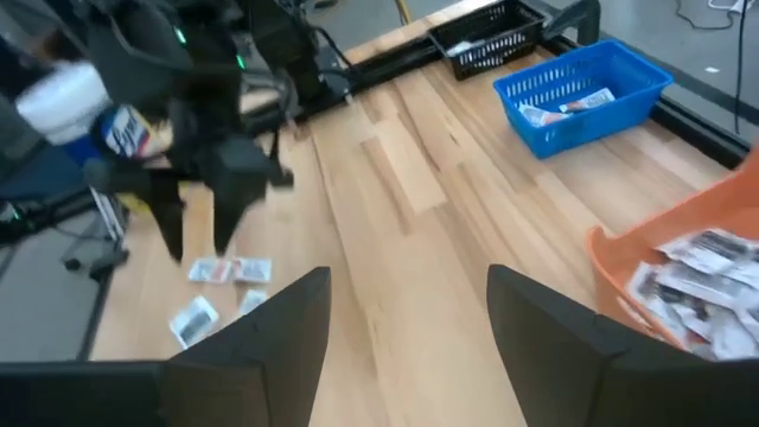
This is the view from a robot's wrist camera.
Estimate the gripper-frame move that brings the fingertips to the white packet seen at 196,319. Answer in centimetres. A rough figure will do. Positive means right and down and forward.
-22, +21, +28
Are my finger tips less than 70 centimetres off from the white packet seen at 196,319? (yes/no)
Yes.
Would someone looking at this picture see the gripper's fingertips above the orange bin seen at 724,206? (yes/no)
No.
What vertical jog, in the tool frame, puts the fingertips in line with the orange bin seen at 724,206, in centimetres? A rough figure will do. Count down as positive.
+5
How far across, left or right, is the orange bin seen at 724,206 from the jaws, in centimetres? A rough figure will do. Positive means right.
+29
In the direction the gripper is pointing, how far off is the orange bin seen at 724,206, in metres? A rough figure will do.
0.21
